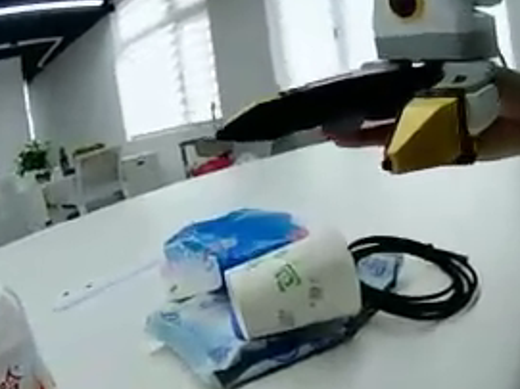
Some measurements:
> To widen the gap between the blue packet seen at (221, 242) and the paper cup by moving only the blue packet seen at (221, 242), should it be shoved right or left in the image?
left
> Suppose the picture is spun 180°: on which side of the blue packet seen at (221, 242) does the paper cup land, left or right?
left
